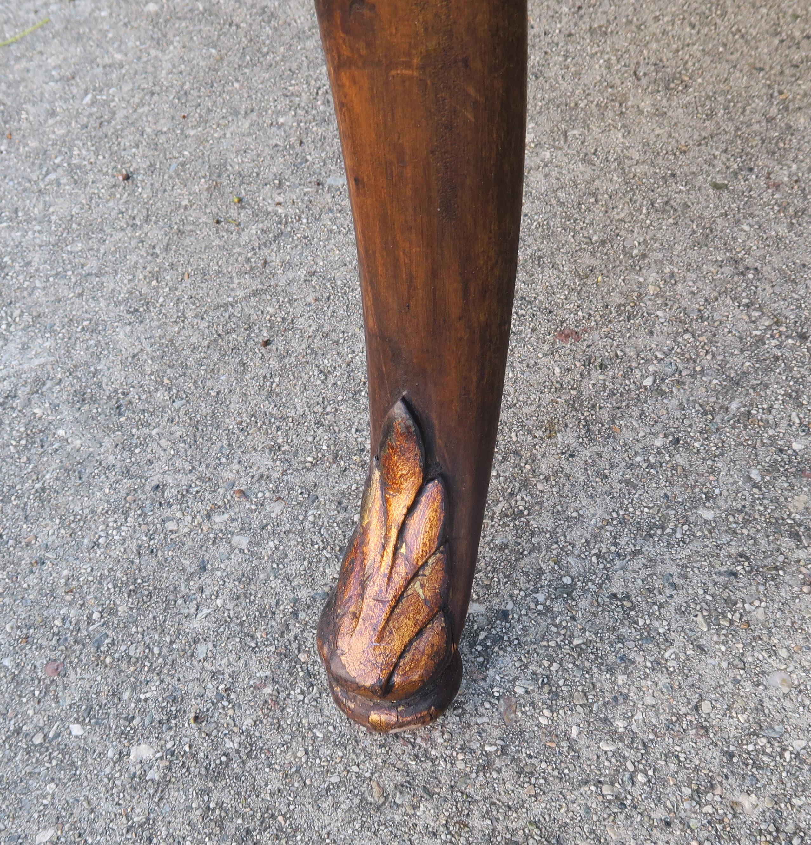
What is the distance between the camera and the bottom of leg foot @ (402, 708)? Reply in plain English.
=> Close to 17.3 inches.
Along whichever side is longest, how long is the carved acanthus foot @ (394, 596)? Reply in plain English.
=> I make the carved acanthus foot @ (394, 596) about 4.4 inches.
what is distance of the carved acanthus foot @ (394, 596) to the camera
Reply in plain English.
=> Around 17.0 inches.
